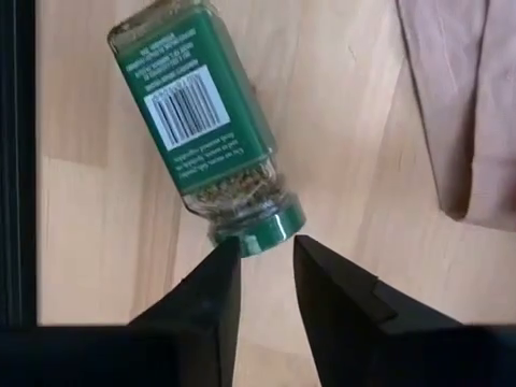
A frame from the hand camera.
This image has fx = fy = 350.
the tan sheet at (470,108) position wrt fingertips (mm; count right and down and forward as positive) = [92, -38, 58]
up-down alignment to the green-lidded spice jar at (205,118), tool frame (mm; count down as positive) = -36
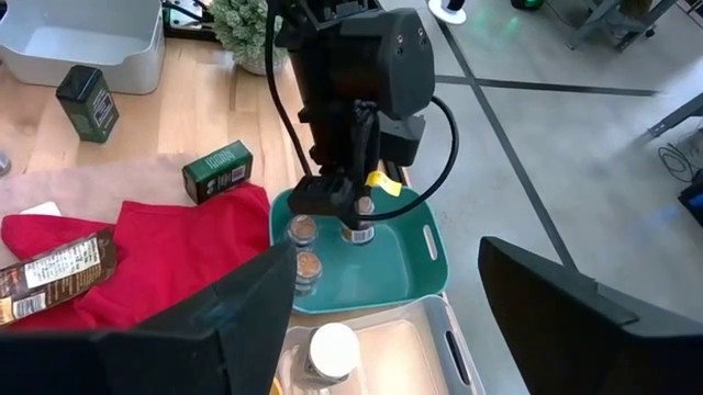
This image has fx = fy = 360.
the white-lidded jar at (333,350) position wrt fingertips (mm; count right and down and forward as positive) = [-27, 185, 155]
